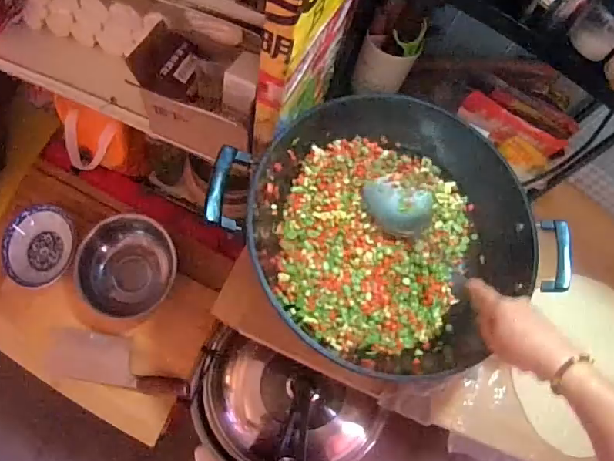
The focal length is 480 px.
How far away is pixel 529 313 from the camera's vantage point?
0.433m

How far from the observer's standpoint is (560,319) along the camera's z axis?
2.476 feet

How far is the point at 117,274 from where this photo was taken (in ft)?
2.842

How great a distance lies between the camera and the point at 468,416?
67.9cm

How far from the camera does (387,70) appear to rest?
742mm

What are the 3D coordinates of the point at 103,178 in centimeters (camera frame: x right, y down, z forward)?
(-44.2, -12.3, 96.6)

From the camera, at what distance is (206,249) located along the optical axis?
0.940m

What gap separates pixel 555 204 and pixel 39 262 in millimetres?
1054

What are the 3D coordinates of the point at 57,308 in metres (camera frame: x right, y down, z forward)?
(-0.505, 0.141, 0.852)

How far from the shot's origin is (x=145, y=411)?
796 mm

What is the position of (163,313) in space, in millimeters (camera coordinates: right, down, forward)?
(-279, 154, 881)

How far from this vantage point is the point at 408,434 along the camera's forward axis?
1.202 m

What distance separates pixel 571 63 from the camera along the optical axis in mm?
531
